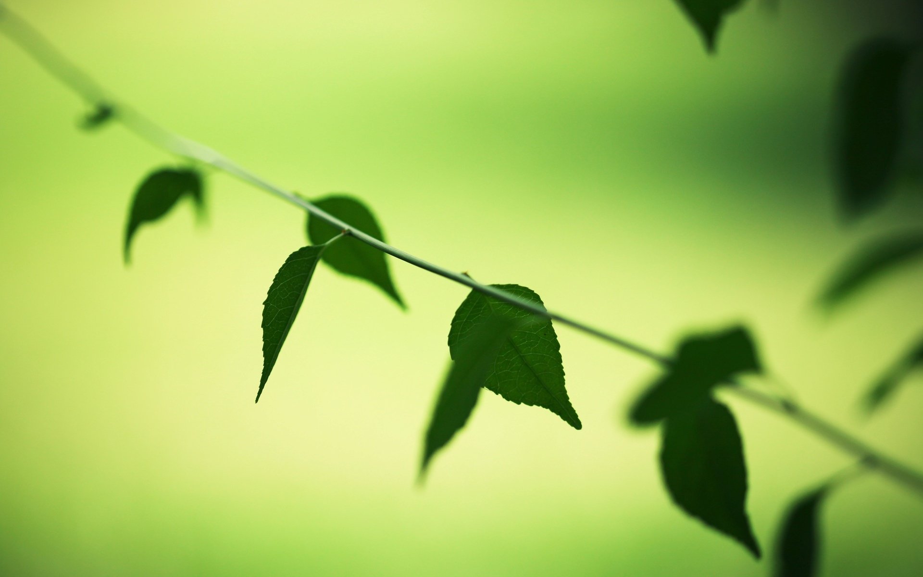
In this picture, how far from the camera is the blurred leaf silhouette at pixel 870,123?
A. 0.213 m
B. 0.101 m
A. 0.213 m
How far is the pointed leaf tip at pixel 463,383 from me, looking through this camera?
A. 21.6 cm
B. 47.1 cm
A. 21.6 cm
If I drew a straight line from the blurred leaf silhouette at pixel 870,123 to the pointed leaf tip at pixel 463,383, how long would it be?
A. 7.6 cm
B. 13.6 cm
B. 13.6 cm
